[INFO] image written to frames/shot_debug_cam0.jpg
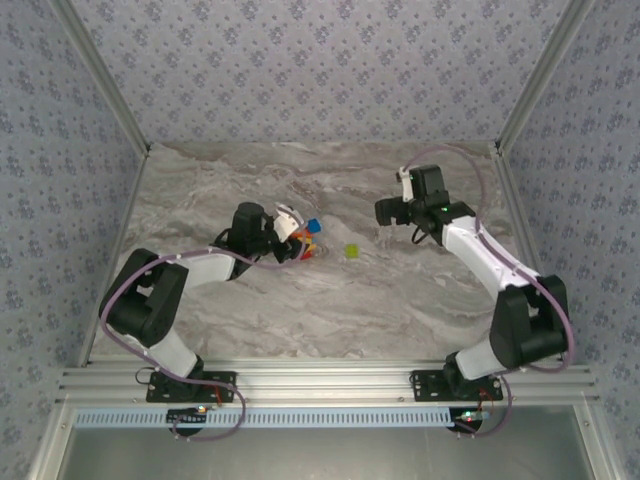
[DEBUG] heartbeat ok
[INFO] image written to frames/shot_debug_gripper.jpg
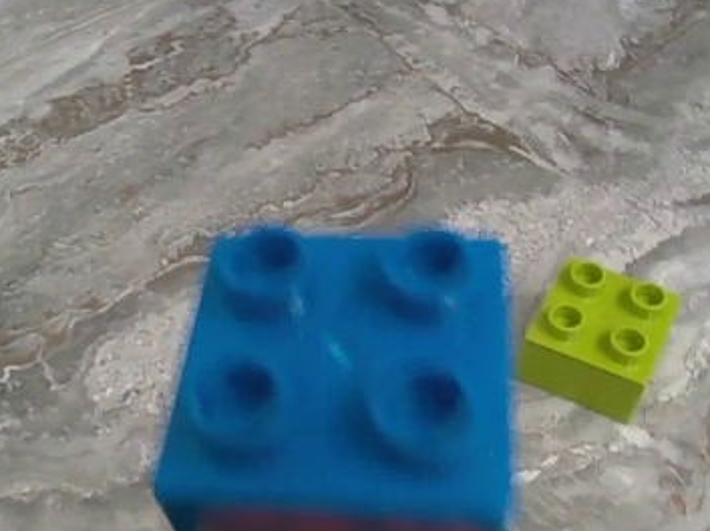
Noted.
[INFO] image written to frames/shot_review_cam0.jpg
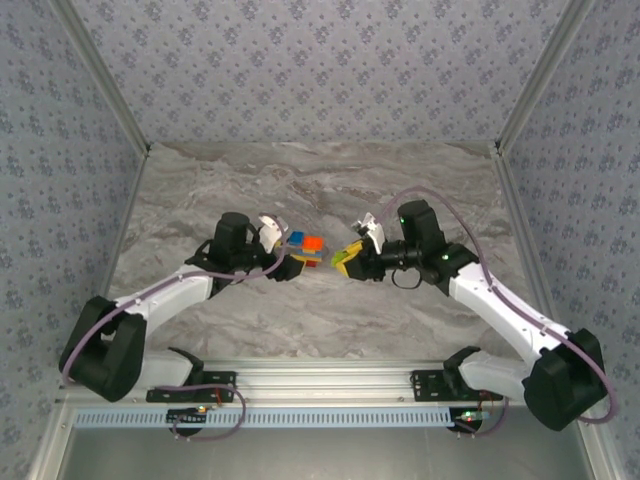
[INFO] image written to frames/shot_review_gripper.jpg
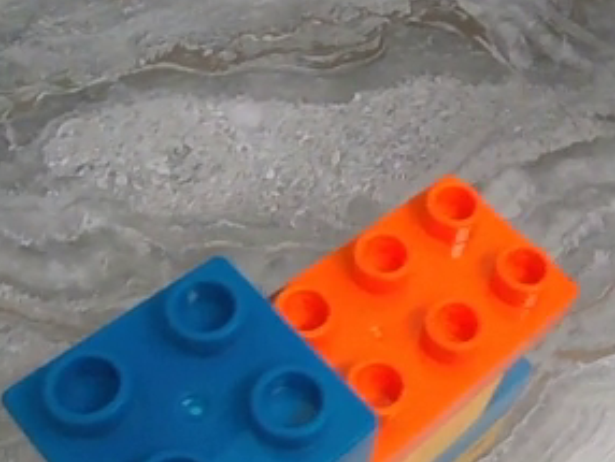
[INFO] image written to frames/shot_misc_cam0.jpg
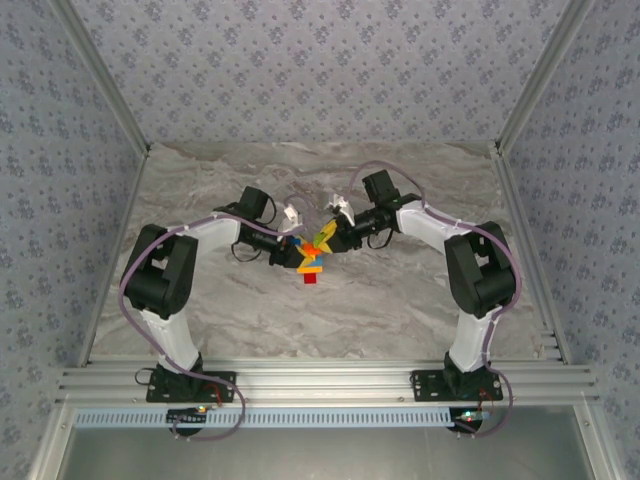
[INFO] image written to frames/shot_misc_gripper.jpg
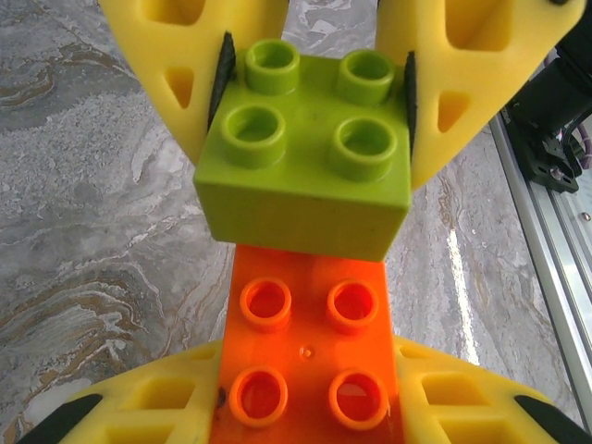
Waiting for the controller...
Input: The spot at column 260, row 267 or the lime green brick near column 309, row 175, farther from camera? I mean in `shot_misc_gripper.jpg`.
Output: The spot at column 260, row 267.
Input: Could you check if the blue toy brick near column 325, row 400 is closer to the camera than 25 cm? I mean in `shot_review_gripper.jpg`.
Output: Yes.
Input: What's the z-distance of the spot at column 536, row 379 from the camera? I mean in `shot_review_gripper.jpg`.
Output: 24.1 cm.
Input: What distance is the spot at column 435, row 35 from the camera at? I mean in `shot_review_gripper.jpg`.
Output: 32.6 cm.
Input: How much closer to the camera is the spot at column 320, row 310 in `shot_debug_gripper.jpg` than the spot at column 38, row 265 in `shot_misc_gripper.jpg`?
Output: 7.9 cm.
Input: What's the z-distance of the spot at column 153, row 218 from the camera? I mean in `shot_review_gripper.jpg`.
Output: 27.0 cm.
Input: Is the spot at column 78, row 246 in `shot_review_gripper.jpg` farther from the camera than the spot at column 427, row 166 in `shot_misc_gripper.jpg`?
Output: Yes.
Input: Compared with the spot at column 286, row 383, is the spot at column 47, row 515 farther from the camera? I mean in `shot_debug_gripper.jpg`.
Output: Yes.
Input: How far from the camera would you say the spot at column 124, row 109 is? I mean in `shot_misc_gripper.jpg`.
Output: 21.5 cm.
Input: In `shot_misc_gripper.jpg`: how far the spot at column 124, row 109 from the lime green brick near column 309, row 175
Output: 20.4 cm.
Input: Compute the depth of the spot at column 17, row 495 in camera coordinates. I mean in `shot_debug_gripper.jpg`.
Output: 19.8 cm.
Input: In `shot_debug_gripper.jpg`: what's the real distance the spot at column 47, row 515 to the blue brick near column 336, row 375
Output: 15.4 cm.
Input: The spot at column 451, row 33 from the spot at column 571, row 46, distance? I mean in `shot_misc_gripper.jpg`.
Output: 40.4 cm.
